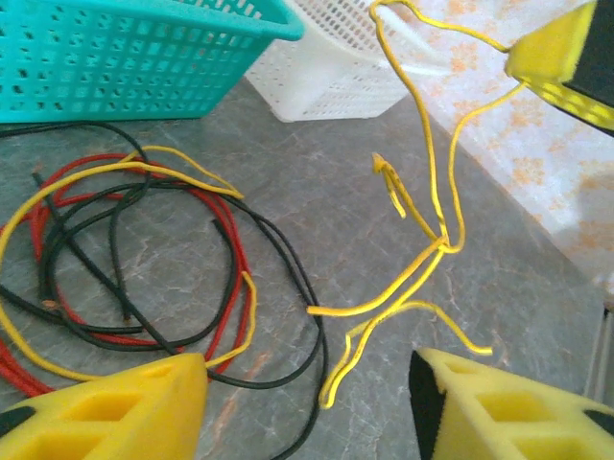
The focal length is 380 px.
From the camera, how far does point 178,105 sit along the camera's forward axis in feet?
0.944

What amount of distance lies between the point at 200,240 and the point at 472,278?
28.2 cm

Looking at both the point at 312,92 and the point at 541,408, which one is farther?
the point at 312,92

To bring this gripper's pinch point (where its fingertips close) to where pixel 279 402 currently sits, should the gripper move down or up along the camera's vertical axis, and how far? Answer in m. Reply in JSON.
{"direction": "down", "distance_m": 0.057}

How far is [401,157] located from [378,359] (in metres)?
0.304

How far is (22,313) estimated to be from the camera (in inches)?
6.62

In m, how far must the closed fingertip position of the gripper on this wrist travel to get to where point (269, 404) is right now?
0.121

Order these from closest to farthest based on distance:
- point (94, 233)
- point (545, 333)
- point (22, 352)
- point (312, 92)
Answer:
point (22, 352) < point (94, 233) < point (312, 92) < point (545, 333)

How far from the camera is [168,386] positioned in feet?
0.240

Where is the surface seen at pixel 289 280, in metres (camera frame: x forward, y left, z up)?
(0.260, 0.009, -0.034)

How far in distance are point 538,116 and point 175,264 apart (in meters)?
0.622

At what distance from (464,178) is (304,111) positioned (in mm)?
299

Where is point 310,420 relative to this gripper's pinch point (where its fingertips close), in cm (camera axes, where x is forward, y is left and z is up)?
(10.9, -0.3, -6.8)

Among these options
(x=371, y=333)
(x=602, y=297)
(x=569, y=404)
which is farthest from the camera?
(x=602, y=297)

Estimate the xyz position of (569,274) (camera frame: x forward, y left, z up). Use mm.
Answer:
(527, -376, -62)

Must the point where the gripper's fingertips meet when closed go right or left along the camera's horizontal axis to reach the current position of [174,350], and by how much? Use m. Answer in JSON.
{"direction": "left", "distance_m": 0.065}

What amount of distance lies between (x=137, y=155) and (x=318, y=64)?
16.4cm

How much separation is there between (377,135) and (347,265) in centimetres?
25.2

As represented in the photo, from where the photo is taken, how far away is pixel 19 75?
192mm

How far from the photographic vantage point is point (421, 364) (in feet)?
0.278

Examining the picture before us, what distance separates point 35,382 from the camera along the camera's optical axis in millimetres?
152

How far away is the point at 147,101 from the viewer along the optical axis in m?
0.260

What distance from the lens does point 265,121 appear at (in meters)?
0.373

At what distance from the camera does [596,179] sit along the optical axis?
569mm

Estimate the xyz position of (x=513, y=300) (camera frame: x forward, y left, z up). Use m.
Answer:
(0.399, -0.225, -0.074)

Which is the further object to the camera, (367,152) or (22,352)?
(367,152)

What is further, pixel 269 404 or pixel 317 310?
pixel 317 310
